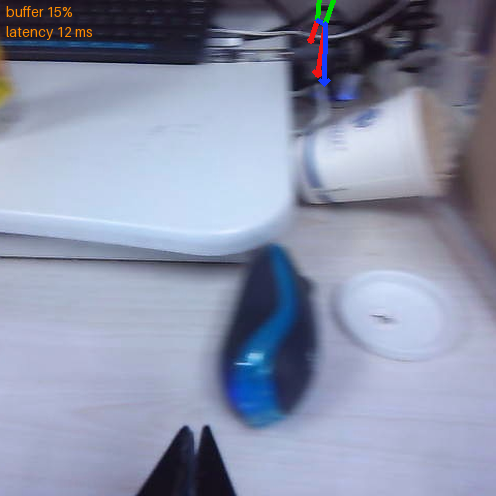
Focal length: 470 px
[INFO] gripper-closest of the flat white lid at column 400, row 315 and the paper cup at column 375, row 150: The flat white lid
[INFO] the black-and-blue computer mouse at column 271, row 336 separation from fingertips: 12 cm
